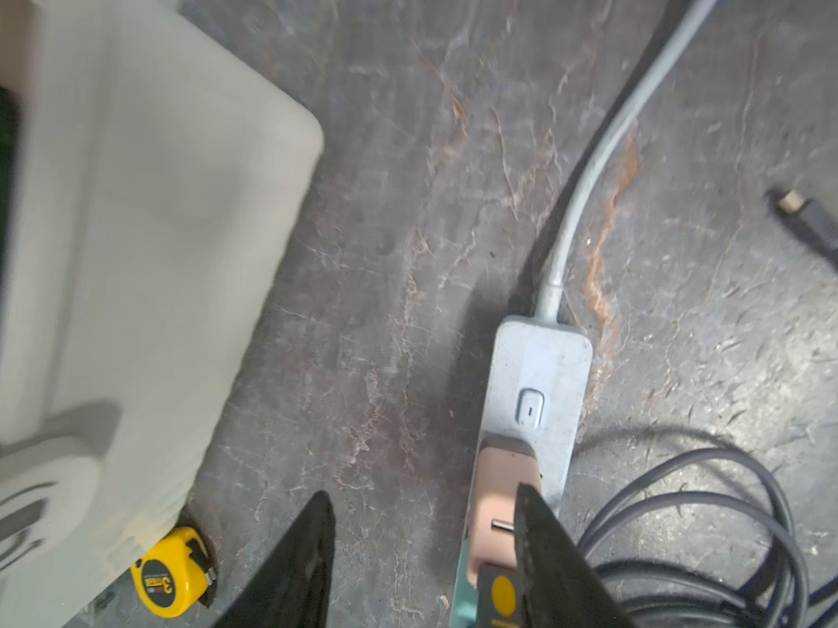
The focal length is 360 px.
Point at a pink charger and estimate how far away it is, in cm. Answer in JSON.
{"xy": [498, 501], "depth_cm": 13.8}
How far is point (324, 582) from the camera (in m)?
0.089
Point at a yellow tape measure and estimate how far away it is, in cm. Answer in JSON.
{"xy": [172, 579], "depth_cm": 26.3}
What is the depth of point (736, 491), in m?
0.180
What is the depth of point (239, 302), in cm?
20.0
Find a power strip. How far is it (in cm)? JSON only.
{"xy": [541, 367], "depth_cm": 17.0}
